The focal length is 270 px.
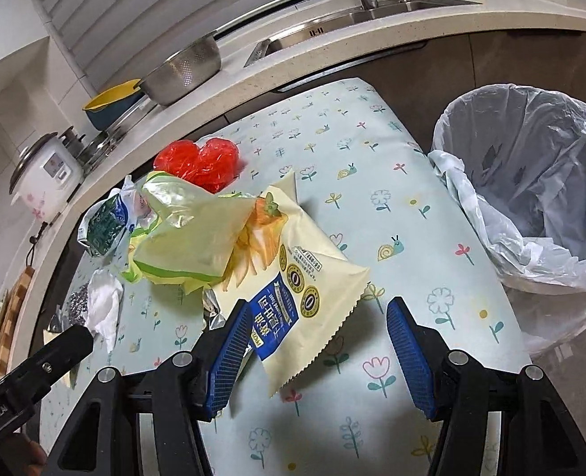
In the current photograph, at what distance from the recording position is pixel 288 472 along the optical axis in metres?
0.114

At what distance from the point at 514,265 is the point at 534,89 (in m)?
0.244

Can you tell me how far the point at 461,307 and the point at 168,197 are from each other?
179mm

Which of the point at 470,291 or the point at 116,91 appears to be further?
the point at 116,91

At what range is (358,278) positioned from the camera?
0.117m

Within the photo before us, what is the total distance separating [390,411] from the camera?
0.115 metres

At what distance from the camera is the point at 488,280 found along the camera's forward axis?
5.12 inches

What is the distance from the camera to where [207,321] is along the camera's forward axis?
8.06 inches

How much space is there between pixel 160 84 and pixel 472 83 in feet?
2.377

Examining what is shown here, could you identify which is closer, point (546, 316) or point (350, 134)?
point (546, 316)

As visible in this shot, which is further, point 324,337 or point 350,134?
point 350,134

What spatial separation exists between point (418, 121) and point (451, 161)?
378 mm

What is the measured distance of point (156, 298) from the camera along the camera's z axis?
261 mm

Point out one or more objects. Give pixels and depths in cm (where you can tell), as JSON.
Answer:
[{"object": "blue label", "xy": [276, 315], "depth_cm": 15.8}, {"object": "clear bag", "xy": [550, 186]}]

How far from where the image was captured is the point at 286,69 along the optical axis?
0.405 meters

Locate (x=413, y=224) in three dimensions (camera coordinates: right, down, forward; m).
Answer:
(0.083, -0.009, 0.177)

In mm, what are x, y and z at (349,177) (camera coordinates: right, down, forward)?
(49, -53, 237)

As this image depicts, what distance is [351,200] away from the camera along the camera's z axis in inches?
8.60
